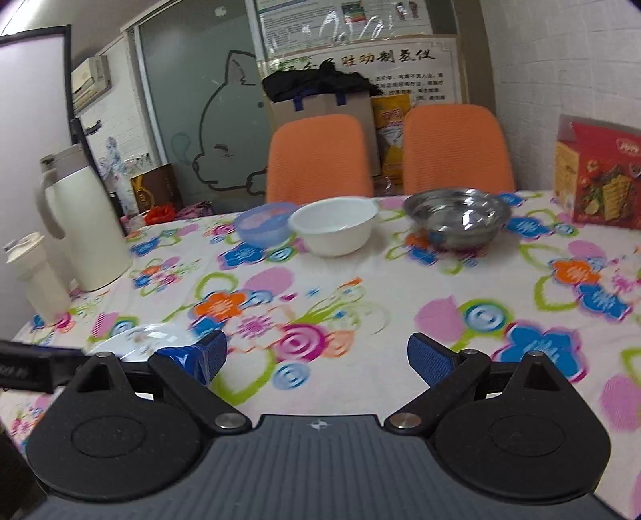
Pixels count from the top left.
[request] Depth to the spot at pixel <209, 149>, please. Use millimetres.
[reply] It's 1531 millimetres away.
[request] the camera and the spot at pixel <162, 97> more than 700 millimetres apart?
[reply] Yes
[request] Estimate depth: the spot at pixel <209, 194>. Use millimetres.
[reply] I'd estimate 1681 millimetres.
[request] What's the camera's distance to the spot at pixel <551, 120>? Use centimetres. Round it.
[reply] Approximately 63 centimetres.
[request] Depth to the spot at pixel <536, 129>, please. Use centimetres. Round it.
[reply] I'd estimate 74 centimetres.
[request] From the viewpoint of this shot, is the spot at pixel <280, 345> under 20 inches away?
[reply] Yes
